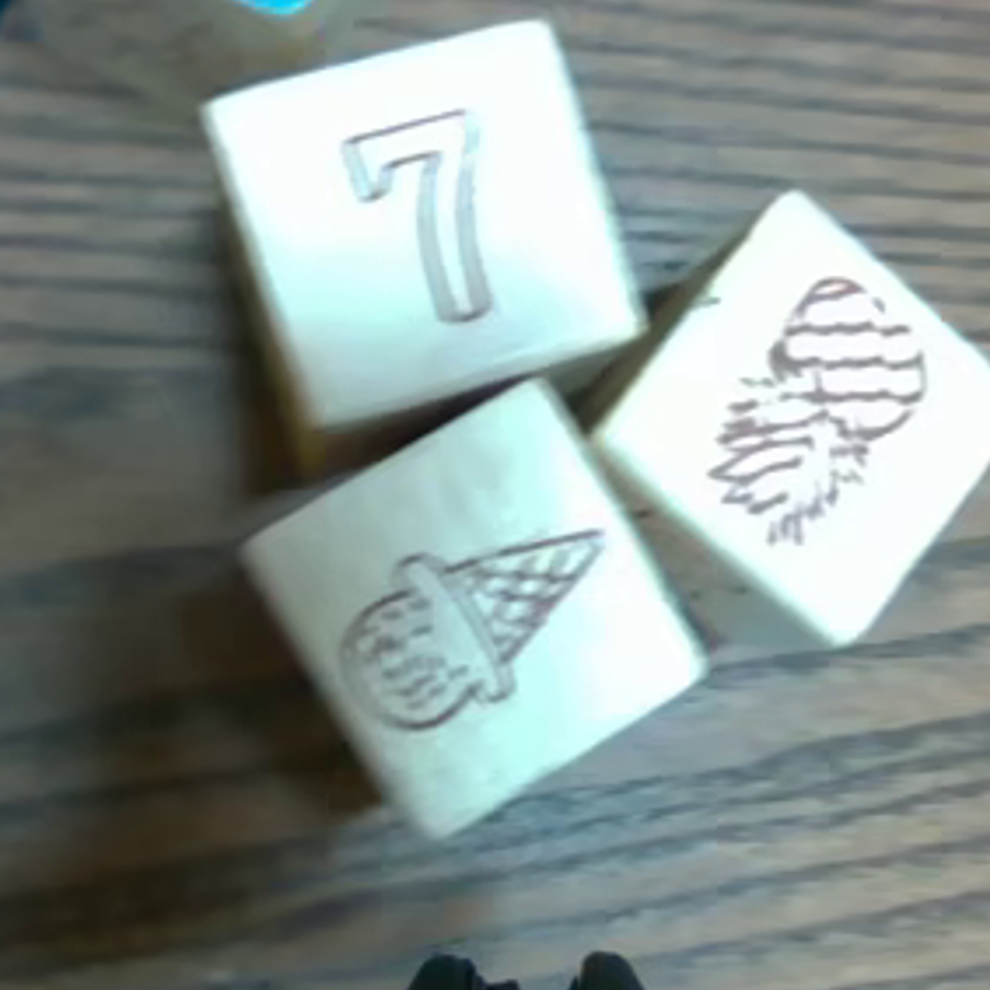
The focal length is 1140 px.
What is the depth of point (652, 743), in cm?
12.9
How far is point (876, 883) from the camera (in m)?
0.13
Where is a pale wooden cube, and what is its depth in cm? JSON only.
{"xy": [460, 578], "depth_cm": 9.5}
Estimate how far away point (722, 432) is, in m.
0.10
